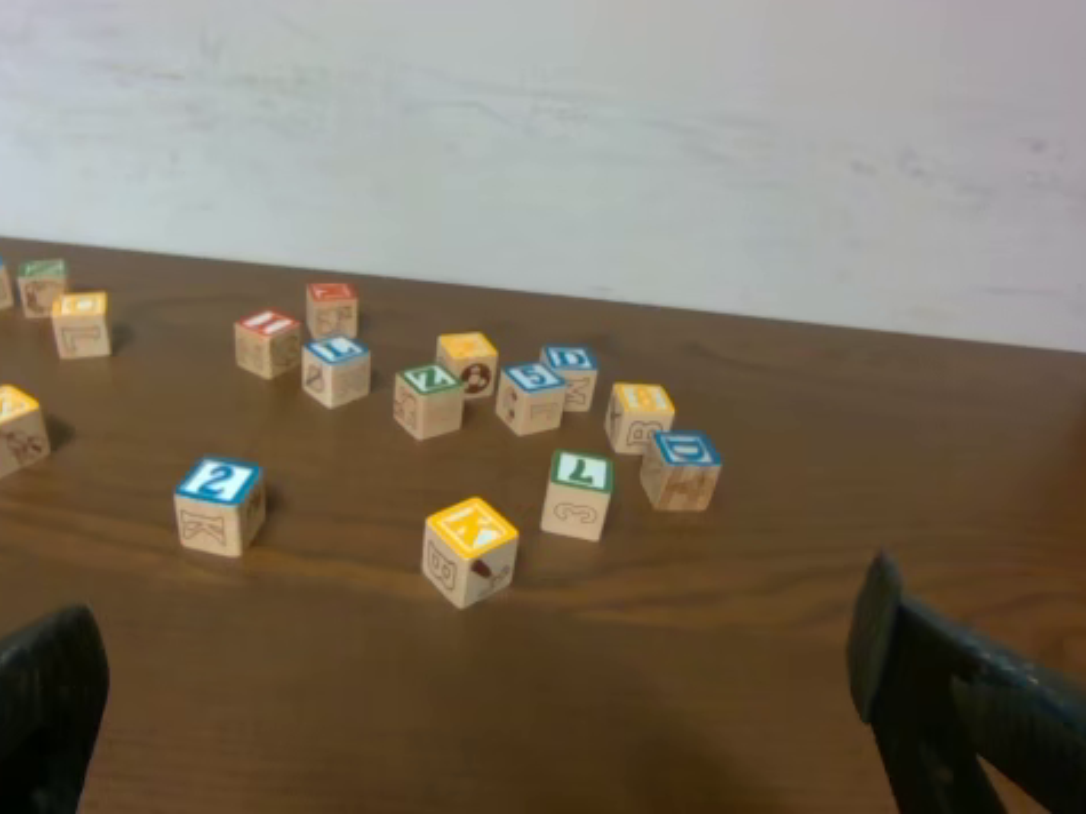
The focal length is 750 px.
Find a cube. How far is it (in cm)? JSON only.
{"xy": [220, 490], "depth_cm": 32.4}
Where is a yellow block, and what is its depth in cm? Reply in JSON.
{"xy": [3, 403], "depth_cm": 36.2}
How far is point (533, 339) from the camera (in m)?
0.551
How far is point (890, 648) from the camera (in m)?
0.087
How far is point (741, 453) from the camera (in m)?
0.449
